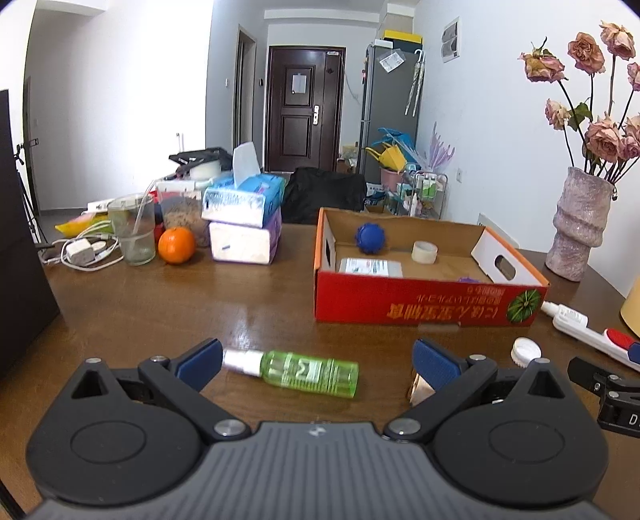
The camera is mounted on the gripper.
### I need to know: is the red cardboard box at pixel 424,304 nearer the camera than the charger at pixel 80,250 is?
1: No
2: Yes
2

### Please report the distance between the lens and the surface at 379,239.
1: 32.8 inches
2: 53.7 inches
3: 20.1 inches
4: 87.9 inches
3

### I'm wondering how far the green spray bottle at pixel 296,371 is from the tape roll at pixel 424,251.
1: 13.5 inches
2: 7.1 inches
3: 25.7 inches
1

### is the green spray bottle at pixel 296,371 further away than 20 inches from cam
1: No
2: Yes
1

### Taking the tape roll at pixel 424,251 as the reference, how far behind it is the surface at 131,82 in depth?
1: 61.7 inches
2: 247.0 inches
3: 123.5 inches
1

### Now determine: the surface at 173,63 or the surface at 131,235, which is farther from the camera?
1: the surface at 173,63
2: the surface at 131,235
1

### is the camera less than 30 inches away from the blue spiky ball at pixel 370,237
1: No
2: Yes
2

